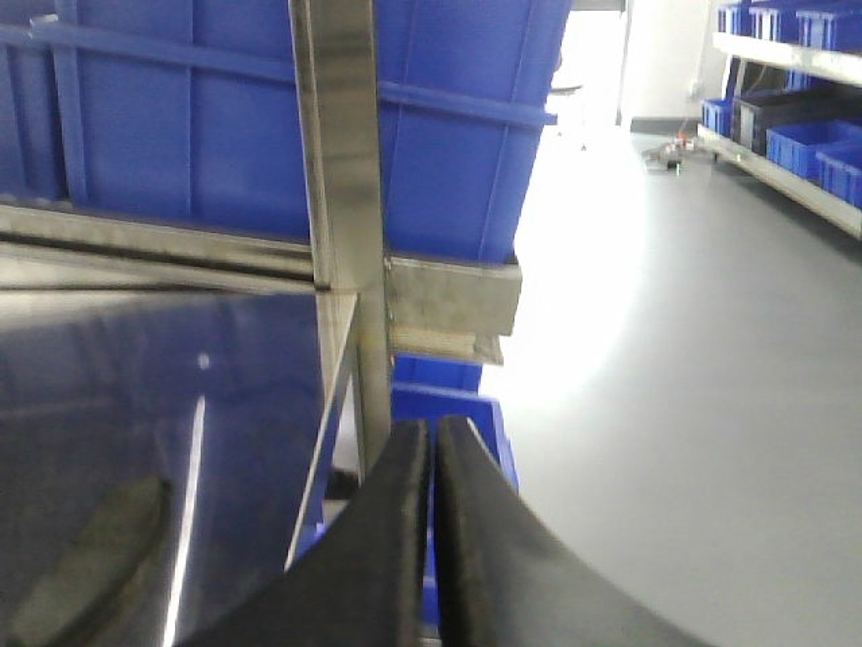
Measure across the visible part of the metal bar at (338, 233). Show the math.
Actual span ≈ 6.0 cm
Edges: (313, 235), (381, 230)
Span in the image = sqrt((381 - 313)^2 + (235 - 230)^2) = 68 px
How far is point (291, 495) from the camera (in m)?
0.356
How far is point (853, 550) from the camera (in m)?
1.631
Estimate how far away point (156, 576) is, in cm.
30.5
